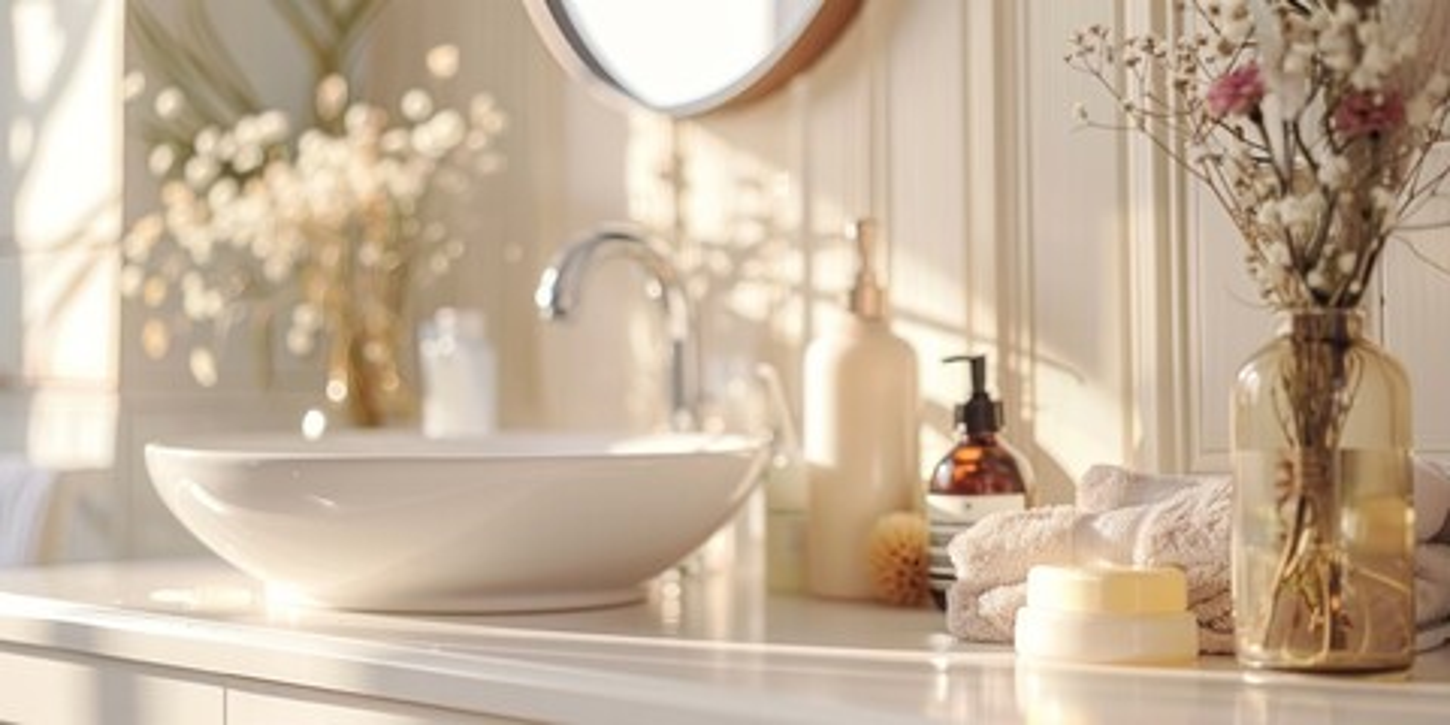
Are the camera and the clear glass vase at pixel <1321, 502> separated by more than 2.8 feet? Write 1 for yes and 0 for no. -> 1
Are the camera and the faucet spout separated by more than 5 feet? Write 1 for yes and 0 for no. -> 1
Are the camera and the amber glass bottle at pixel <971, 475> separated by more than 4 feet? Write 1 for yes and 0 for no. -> 1
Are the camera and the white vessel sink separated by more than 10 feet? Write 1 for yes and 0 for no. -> 0
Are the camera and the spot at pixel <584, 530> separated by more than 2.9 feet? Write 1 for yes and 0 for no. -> 1
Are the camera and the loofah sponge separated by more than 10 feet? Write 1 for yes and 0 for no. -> 0
